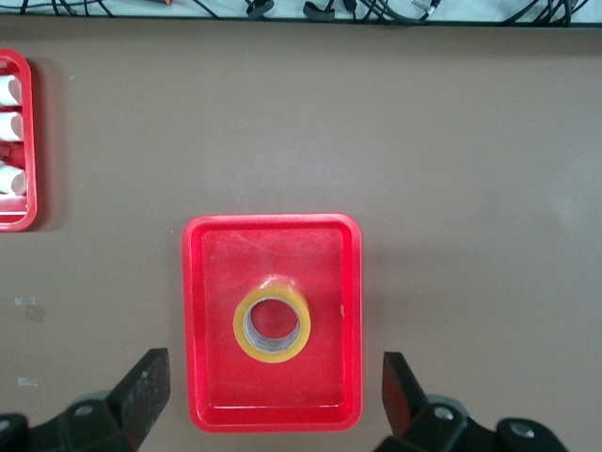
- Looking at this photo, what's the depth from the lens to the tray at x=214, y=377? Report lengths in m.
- 0.578 metres
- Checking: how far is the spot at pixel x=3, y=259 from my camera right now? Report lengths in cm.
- 56.9 centimetres
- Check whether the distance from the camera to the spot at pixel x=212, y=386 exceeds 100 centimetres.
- No
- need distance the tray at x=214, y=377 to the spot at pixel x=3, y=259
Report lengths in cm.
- 38.3 centimetres
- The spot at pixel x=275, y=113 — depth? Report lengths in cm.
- 55.6 centimetres
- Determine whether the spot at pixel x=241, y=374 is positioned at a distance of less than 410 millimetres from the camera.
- No
